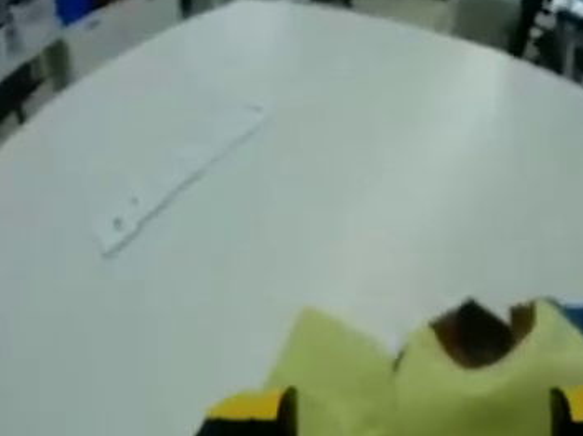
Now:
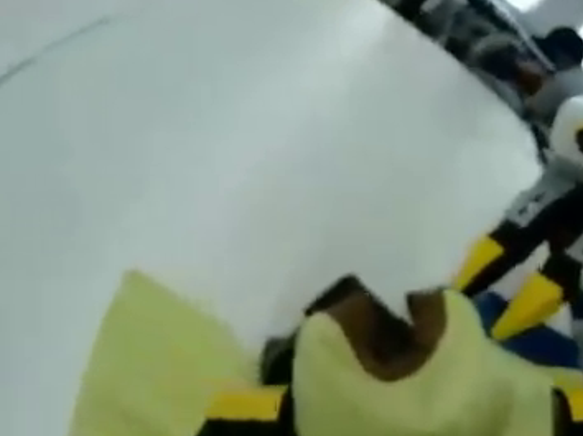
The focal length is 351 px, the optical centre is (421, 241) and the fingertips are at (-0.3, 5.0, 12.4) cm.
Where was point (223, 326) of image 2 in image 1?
[375, 341]
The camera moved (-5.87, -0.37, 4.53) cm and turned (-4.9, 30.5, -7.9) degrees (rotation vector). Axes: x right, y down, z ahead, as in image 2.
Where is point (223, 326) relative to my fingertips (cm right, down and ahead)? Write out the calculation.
Match in image 1: (375, 341)
Lens distortion: too large to triangulate
Depth ≈ 13.9 cm
Right of the camera ≈ -9.1 cm
Down from the camera ≈ 3.9 cm
Offset = (right, down, depth) − fingertips = (-9.1, 3.9, 13.9) − (-0.3, 5.0, 12.4) = (-8.8, -1.1, 1.5) cm
Between the fingers? no
